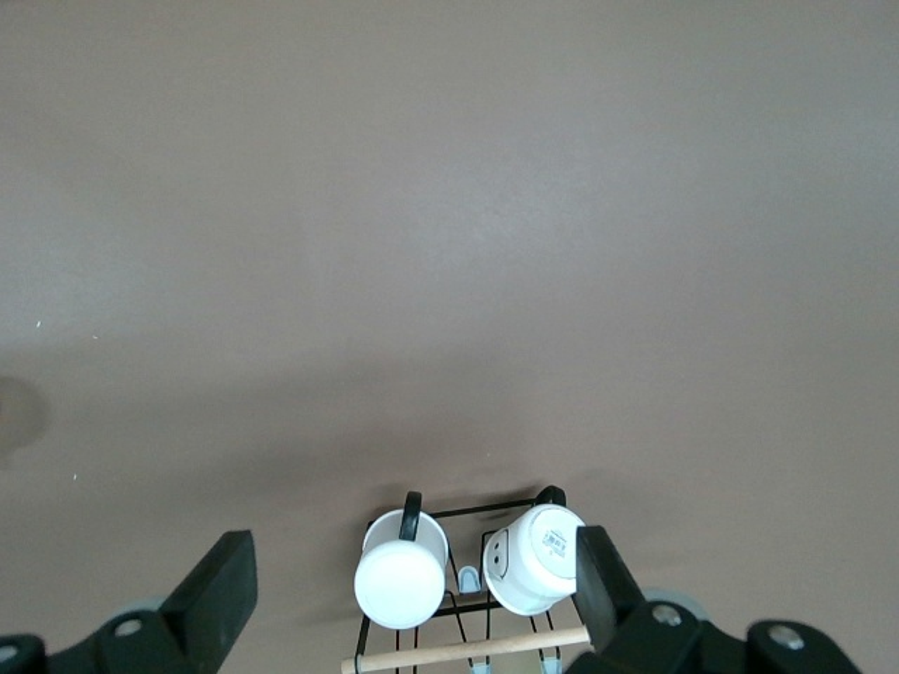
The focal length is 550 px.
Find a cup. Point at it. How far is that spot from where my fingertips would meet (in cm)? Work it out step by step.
Where the fingertips would meet: pixel (417, 537), depth ≈ 16.4 cm
Cup: pixel (401, 572), depth ≈ 51.9 cm
Forward = object depth - fingertip depth = 51.9 - 16.4 = 35.5 cm
Right of the fingertips ≈ -3.9 cm
Down from the fingertips ≈ 16.4 cm
Distance = √(forward² + right² + down²) = √(35.5² + (-3.9)² + 16.4²) = 39.3 cm
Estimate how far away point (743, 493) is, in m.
0.669
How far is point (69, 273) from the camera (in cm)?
61.4
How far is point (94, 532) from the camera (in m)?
0.653
